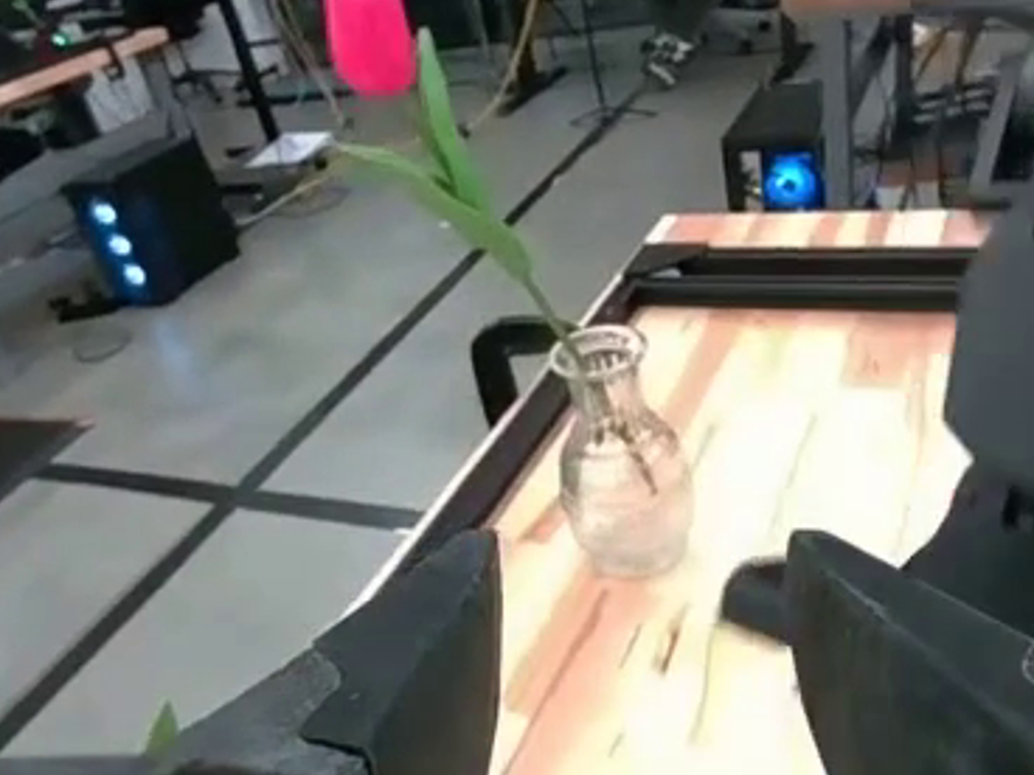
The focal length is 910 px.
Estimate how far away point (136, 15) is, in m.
3.551
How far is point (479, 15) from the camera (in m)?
4.737
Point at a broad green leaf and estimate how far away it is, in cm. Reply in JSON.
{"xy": [448, 144], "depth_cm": 35.8}
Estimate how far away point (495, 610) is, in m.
0.099
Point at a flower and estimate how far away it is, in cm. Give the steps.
Location: (366, 15)
Edges: (328, 23), (406, 12)
Size in pixels = √((406 − 328)² + (23 − 12)²) = 79 px
True size ≈ 2.7 cm
Depth = focal length × true size / size in pixels = 910 × 2.7 / 79 = 31.1 cm
